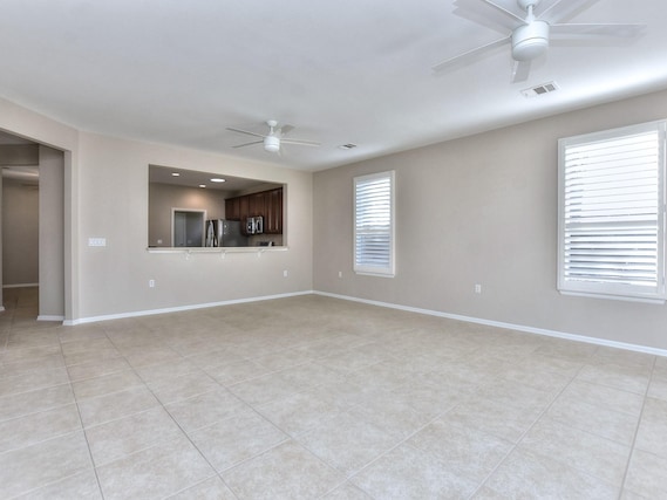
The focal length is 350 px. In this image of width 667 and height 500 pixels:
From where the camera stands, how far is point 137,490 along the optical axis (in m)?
1.58

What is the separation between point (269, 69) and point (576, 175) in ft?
11.5

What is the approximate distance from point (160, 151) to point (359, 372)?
463 centimetres

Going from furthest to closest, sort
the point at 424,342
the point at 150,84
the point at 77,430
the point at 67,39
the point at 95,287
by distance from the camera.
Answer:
the point at 95,287 > the point at 424,342 > the point at 150,84 > the point at 67,39 > the point at 77,430

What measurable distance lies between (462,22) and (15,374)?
176 inches

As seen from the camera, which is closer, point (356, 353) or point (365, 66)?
point (365, 66)

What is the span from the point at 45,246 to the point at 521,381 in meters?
6.18

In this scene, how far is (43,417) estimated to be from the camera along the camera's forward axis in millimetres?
2214

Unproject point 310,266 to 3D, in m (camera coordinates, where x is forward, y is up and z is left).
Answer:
(7.56, -0.36, 0.52)

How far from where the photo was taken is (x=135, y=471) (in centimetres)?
171

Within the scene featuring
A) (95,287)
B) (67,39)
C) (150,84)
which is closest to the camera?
(67,39)

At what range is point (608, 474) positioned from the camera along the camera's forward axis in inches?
68.6

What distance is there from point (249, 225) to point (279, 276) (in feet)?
6.71

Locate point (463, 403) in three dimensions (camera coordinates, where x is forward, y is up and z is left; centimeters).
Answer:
(249, -110, -93)

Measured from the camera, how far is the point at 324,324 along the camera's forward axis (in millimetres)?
4748

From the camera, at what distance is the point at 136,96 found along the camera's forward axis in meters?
3.54

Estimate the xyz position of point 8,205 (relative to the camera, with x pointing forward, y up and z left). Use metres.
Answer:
(8.15, 1.06, 7.79)

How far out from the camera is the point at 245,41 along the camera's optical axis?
2561 mm

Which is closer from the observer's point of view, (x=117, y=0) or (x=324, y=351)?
(x=117, y=0)

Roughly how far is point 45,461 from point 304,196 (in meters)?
6.12

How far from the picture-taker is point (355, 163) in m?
6.60

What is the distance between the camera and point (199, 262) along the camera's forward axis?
5.94 metres

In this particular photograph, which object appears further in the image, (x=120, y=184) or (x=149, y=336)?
(x=120, y=184)
